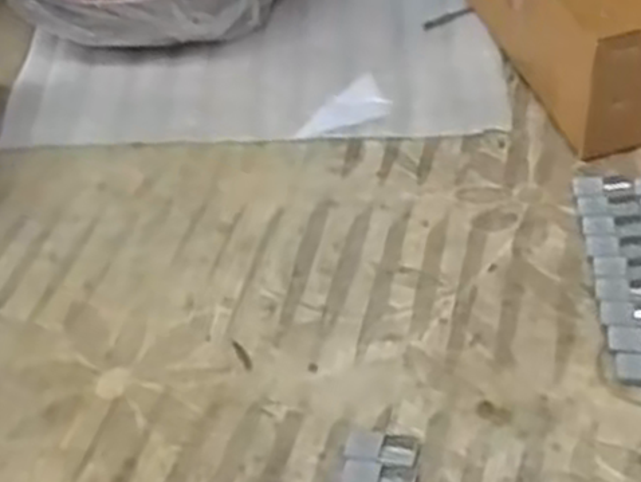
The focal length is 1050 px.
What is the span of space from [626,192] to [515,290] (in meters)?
0.082

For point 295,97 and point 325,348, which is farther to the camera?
point 295,97

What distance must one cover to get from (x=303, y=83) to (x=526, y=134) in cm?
13.2

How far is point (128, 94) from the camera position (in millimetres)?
611

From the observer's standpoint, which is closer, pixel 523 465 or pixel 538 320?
pixel 523 465

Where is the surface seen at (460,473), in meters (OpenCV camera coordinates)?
(0.055, 0.091, 0.415)

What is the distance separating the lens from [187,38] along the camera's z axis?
609 mm

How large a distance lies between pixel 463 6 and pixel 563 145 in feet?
0.450

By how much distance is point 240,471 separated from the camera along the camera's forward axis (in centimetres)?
42.7

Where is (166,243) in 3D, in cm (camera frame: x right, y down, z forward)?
(-7.7, 0.1, 52.7)

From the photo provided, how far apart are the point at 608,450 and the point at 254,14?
0.338 m

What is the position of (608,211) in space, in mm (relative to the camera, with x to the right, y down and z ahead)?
(137, -14, 501)

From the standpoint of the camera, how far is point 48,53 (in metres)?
0.652

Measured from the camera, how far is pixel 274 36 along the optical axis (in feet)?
2.073

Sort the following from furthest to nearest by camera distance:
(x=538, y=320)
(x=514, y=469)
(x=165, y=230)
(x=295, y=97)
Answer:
(x=295, y=97)
(x=165, y=230)
(x=538, y=320)
(x=514, y=469)

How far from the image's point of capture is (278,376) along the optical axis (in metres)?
0.460

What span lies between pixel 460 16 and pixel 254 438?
12.12 inches

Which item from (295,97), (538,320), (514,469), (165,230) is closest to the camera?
(514,469)

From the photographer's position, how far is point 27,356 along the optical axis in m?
0.487

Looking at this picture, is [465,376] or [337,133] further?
[337,133]

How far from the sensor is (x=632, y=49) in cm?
48.3

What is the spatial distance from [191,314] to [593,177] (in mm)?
209

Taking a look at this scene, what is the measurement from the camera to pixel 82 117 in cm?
60.1
